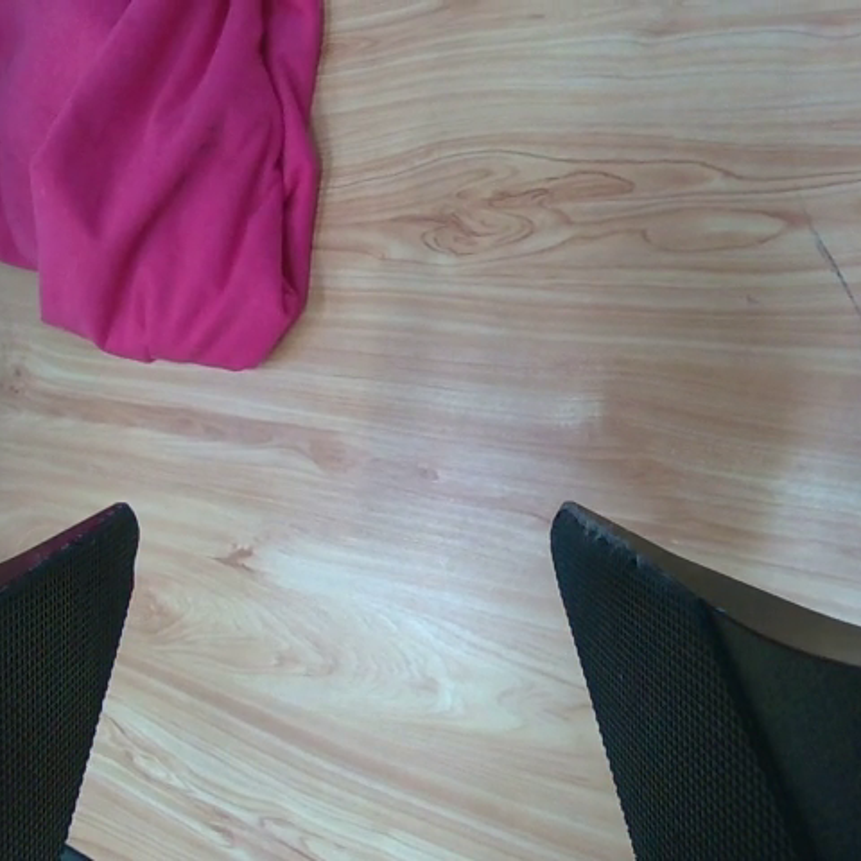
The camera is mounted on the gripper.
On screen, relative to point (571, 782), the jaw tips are higher.
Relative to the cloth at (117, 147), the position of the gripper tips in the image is lower.
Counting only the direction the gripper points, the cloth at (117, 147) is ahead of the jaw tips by 20.1 centimetres.
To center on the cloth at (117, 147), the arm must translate left.
